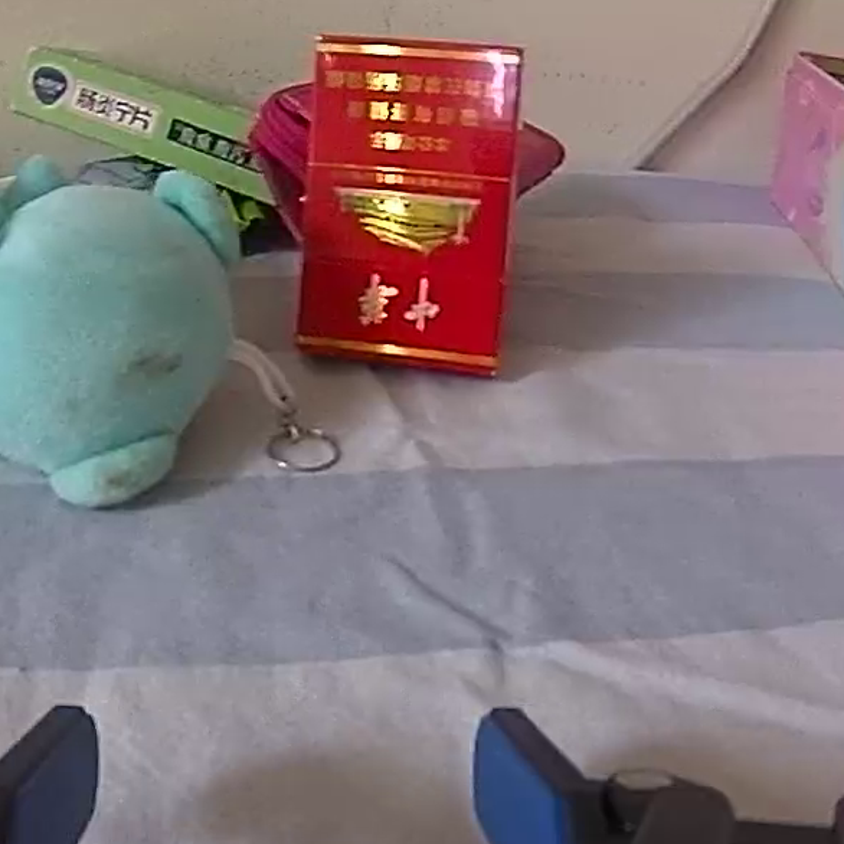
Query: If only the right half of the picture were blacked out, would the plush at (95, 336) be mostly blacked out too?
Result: no
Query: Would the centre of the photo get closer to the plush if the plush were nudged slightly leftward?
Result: no
